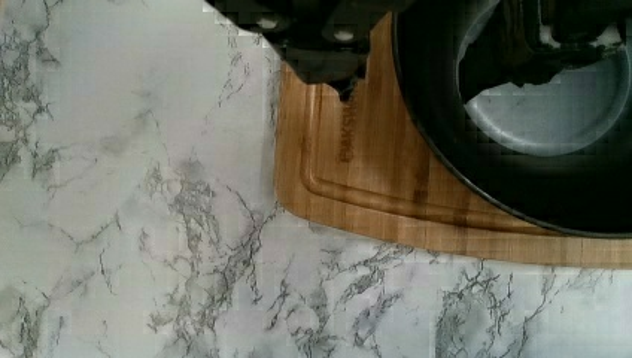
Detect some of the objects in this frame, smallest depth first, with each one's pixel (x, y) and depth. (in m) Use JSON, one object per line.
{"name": "black frying pan", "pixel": [586, 190], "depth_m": 0.231}
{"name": "wooden cutting board", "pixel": [358, 166], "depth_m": 0.255}

